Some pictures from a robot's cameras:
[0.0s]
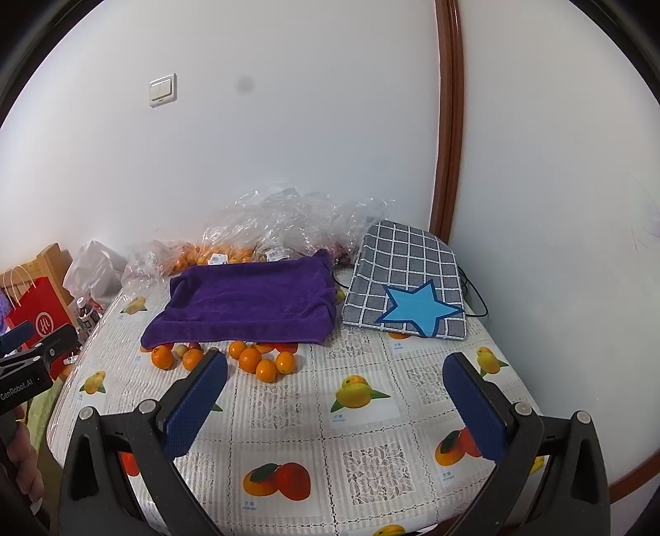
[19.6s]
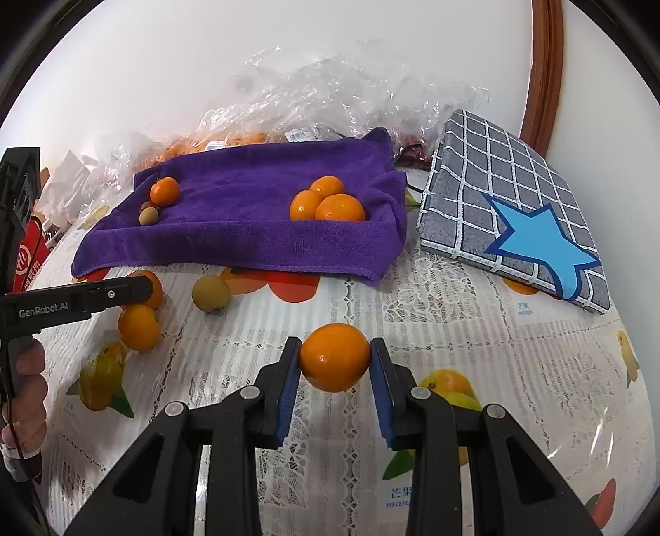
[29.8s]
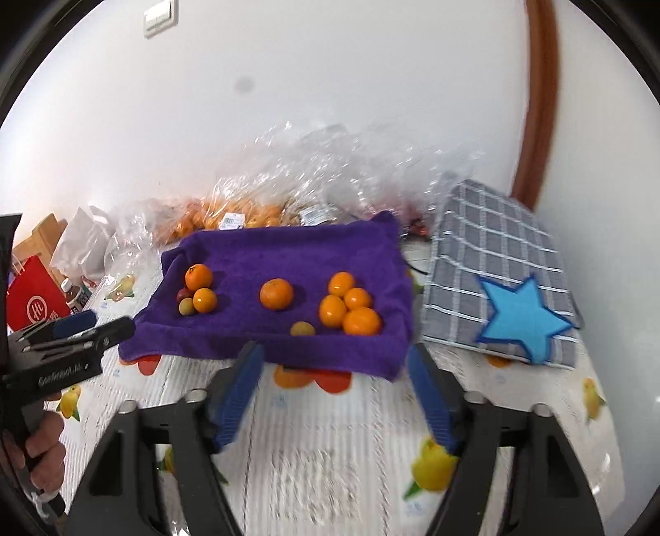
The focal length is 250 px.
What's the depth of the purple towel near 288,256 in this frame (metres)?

0.397 metres.

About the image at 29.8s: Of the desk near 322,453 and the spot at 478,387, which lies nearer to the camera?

The desk near 322,453.

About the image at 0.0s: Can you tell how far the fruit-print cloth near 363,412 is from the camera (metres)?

0.317 metres.

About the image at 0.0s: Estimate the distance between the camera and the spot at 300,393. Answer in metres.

0.347 metres.

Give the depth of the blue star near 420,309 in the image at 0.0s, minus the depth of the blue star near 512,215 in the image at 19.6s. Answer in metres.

0.242 metres.

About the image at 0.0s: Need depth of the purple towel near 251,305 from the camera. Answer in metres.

0.507 metres.

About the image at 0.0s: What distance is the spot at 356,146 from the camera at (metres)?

0.628 metres.

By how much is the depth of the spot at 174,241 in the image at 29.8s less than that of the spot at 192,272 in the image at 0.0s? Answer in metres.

0.113 metres.

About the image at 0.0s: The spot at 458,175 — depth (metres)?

0.637 metres.

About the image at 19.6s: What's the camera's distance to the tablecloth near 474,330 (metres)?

0.161 metres.

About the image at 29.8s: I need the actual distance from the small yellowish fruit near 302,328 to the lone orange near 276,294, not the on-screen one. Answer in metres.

0.058 metres.

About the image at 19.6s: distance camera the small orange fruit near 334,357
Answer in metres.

0.103 metres.

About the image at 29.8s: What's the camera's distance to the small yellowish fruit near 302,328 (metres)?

0.273 metres.

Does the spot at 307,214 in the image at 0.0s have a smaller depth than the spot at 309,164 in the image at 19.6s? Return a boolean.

False

